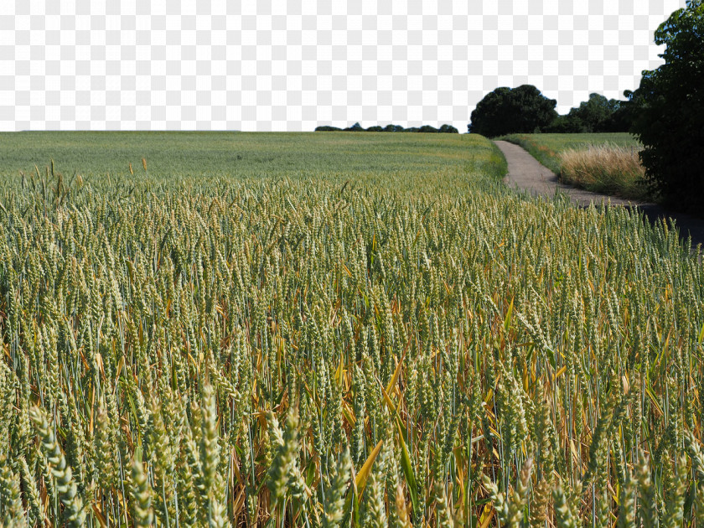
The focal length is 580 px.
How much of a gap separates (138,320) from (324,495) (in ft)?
2.83

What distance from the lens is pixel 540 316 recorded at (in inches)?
71.6

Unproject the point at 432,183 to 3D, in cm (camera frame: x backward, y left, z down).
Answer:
(-820, -114, -113)

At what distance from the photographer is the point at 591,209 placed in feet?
14.7

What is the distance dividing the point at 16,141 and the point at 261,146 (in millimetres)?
14130

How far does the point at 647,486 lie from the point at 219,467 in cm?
75

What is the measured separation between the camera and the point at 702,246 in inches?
252

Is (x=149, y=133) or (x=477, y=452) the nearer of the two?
(x=477, y=452)

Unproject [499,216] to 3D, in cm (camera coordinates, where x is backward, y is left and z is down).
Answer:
(-435, -110, -35)

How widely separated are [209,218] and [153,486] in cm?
358

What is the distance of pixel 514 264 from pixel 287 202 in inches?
90.2

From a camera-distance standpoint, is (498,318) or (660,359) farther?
(498,318)

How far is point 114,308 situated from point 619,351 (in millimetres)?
1802

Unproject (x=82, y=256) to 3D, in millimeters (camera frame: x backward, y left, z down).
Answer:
(-2721, 1263, -37)

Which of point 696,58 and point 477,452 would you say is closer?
point 477,452

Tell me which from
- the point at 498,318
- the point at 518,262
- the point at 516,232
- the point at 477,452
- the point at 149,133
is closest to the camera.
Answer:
the point at 477,452

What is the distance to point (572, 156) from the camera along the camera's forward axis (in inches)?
645

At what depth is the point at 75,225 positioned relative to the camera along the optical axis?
3107mm

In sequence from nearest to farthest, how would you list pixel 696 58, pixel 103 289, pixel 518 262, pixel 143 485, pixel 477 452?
pixel 143 485
pixel 477 452
pixel 103 289
pixel 518 262
pixel 696 58

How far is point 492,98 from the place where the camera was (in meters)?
79.1

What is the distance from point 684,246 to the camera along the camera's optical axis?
3656mm

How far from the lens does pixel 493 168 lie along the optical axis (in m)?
15.3

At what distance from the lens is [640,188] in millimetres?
12000
